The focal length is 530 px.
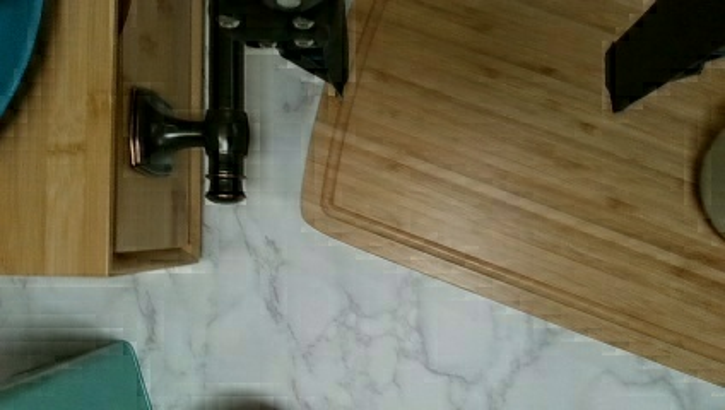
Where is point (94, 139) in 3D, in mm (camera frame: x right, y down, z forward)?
(-151, -33, 291)

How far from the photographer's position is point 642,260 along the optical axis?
37.8 cm

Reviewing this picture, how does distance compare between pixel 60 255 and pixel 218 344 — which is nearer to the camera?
pixel 60 255

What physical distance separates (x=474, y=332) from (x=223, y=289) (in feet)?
0.648

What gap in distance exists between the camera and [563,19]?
0.388m

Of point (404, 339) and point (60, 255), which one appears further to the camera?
point (404, 339)

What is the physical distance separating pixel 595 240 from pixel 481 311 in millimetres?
98

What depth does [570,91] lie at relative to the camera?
0.386 metres

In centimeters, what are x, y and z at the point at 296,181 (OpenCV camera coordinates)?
(-5.8, -1.4, 41.4)

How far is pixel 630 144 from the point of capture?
0.381 meters

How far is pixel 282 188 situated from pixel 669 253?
288 mm

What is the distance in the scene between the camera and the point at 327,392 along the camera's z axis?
1.337ft

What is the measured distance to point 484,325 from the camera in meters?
0.398

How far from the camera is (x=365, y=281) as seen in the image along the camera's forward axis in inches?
16.04

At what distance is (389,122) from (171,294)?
0.717 feet

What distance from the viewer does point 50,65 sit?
29.5cm

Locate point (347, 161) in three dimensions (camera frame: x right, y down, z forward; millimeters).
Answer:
(-17, -29, 395)

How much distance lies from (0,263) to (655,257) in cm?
41.7

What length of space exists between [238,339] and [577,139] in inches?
11.71

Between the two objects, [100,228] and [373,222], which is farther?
[373,222]

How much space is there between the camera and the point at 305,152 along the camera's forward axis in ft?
1.360
